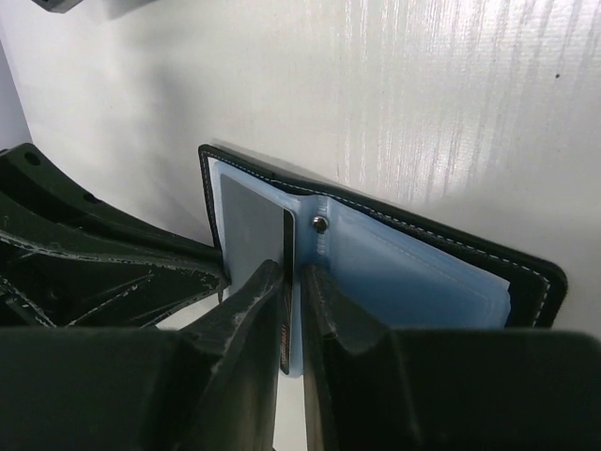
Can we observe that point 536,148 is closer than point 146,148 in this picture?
Yes

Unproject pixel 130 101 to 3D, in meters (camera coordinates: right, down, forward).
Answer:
(-0.115, -0.082, 0.250)

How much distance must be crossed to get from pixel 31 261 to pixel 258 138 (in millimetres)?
119

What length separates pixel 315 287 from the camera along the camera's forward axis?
109mm

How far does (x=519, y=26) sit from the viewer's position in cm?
8.3

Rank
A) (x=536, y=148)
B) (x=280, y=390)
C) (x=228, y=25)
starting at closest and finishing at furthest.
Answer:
(x=536, y=148) < (x=228, y=25) < (x=280, y=390)

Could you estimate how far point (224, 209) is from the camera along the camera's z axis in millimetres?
182

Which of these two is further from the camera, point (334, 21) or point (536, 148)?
point (334, 21)

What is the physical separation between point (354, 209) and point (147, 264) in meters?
0.111

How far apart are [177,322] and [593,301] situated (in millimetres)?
297

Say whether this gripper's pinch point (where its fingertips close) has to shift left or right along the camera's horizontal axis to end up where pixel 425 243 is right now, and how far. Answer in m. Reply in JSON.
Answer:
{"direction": "right", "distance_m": 0.042}

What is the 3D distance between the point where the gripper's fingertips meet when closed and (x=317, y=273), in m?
0.028

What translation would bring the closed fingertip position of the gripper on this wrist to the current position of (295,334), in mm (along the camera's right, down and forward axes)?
(1, 31, 14)

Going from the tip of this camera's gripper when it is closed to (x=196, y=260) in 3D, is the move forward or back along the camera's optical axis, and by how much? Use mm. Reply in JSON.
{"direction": "forward", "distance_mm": 43}

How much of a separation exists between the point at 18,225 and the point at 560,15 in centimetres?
19.6

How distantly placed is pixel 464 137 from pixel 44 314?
191 mm

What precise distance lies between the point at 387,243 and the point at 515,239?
38 mm

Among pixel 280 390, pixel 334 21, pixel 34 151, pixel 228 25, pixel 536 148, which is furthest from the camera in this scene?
pixel 280 390

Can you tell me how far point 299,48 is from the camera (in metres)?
0.131

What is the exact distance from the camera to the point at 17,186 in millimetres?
172

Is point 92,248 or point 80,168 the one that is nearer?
point 92,248

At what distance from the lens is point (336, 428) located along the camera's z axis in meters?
0.053

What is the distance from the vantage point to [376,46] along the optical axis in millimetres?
110

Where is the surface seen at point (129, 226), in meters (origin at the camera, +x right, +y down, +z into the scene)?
(-0.087, 0.002, 0.190)

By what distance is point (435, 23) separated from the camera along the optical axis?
0.096 meters

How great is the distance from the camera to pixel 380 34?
0.352 feet

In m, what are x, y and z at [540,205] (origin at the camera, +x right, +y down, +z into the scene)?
(0.060, -0.004, 0.091)
